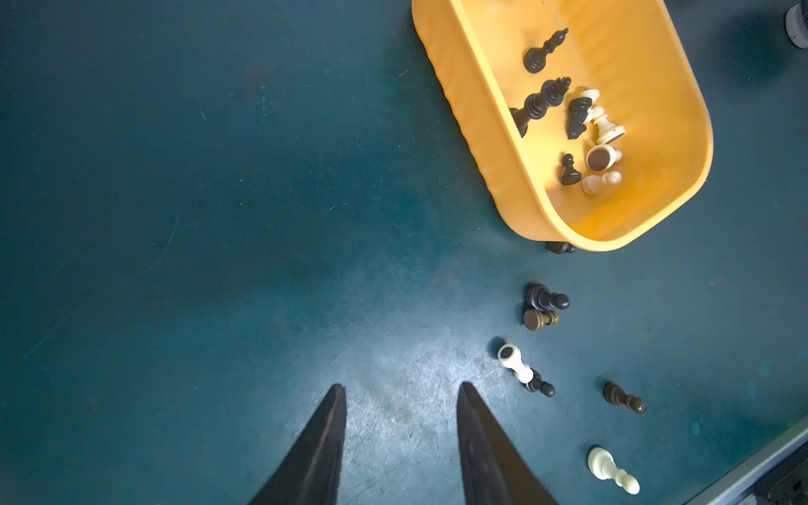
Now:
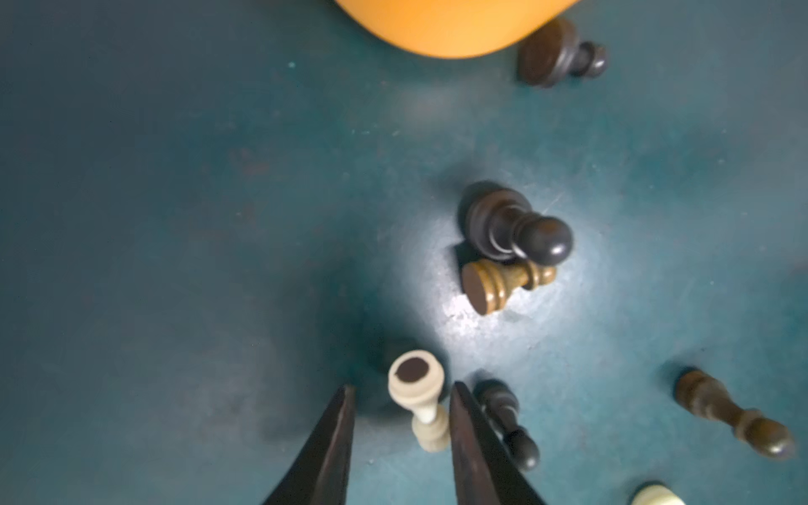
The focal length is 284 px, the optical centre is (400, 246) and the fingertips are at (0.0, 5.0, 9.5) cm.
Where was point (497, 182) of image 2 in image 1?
[539, 282]
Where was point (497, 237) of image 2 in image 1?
[541, 301]
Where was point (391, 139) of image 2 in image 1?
[505, 258]
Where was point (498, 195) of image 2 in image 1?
[540, 286]
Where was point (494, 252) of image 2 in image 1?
[539, 307]
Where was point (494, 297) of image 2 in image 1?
[539, 324]
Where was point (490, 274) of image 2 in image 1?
[538, 314]
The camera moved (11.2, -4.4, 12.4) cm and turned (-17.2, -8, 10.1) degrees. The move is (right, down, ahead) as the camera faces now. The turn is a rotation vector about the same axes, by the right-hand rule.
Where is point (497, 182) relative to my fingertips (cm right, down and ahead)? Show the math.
Match in image 1: (539, 282)
Lens distortion: small
Corrected for the turn = (539, 282) rotated by (17.2, 8, -10.1) degrees = (593, 164)
Shift in x = 593 - 497 = 96 px
Pixels from centre = 593 - 400 = 193 px
Depth = (focal length * move right - pixels from centre * move ahead) / shift = (284 * 11.2 - 193 * 12.4) / 96 = (3180.8 - 2393.2) / 96 = 787.6 / 96 = 8.2 cm
Right of the camera ~ 2.8 cm
Down from the camera ~ -1.7 cm
Offset = (right, down, depth) - fingertips = (2.8, -1.7, 8.2) - (0.0, 5.0, 9.5) = (2.8, -6.7, -1.3) cm
Would closing now pinch that exact spot? no
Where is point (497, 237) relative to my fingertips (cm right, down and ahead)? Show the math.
Match in image 1: (541, 301)
Lens distortion: small
Corrected for the turn = (541, 301) rotated by (17.2, 8, -10.1) degrees = (595, 185)
Shift in x = 595 - 497 = 98 px
Pixels from centre = 595 - 400 = 195 px
Depth = (focal length * move right - pixels from centre * move ahead) / shift = (284 * 11.2 - 195 * 12.4) / 98 = (3180.8 - 2418) / 98 = 762.8 / 98 = 7.8 cm
Right of the camera = (x - centre x) * depth / focal length = (497 - 400) * 7.8 / 284 = 2.7 cm
Down from the camera = (y - centre y) * depth / focal length = (237 - 246) * 7.8 / 284 = -0.2 cm
Offset = (right, down, depth) - fingertips = (2.7, -0.2, 7.8) - (0.0, 5.0, 9.5) = (2.7, -5.2, -1.7) cm
Would closing now pinch that exact spot? no
